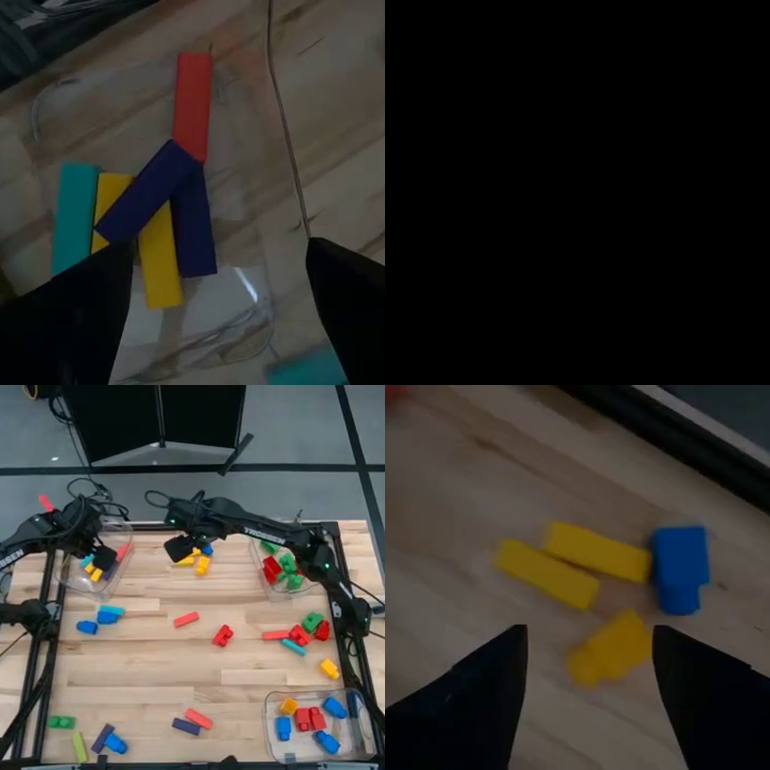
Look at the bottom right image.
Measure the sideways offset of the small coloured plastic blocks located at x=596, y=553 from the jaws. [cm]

1.5 centimeters right

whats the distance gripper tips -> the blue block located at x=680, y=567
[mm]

137 millimeters

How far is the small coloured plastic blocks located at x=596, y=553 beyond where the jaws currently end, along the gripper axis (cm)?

13.8 centimeters

